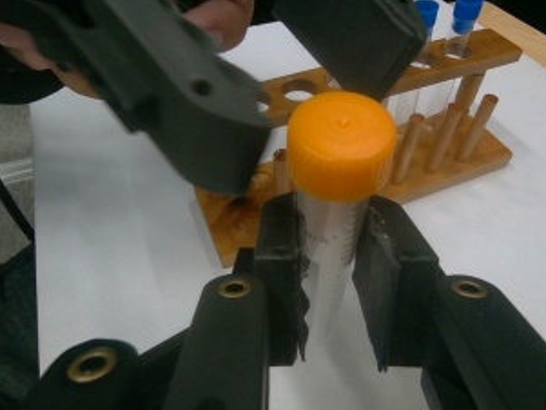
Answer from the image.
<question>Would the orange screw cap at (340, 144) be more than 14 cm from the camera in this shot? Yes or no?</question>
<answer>No.</answer>
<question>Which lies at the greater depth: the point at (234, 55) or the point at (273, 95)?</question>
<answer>The point at (234, 55).</answer>
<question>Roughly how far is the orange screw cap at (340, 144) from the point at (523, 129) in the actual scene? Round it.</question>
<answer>Approximately 36 cm.</answer>
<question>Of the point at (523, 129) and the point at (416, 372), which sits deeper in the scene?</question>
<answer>The point at (523, 129).</answer>
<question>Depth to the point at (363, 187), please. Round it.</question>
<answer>Approximately 6 cm.</answer>
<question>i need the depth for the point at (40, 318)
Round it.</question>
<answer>Approximately 24 cm.</answer>
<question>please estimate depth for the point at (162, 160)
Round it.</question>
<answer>Approximately 32 cm.</answer>
